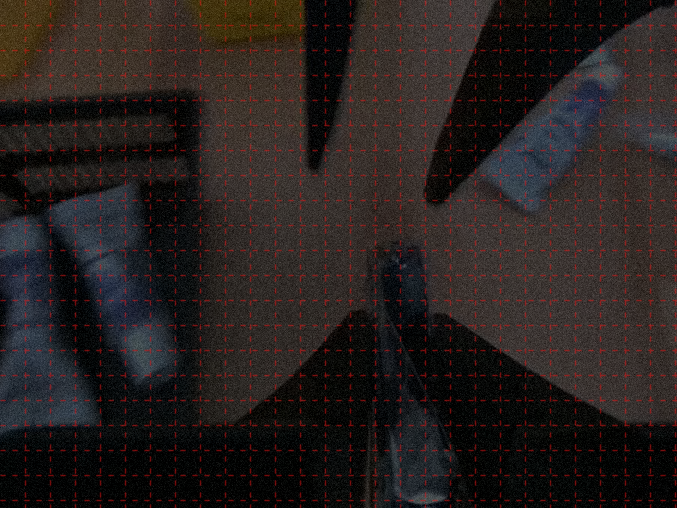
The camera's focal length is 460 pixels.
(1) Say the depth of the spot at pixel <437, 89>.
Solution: Around 26.2 centimetres
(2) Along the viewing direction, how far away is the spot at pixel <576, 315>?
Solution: Around 20.2 centimetres
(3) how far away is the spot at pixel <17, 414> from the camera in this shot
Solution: Around 17.1 centimetres
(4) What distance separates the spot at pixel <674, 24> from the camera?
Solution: Around 28.4 centimetres
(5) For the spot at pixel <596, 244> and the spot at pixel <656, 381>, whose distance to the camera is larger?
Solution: The spot at pixel <596, 244>
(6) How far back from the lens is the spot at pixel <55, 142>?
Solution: Around 20.5 centimetres
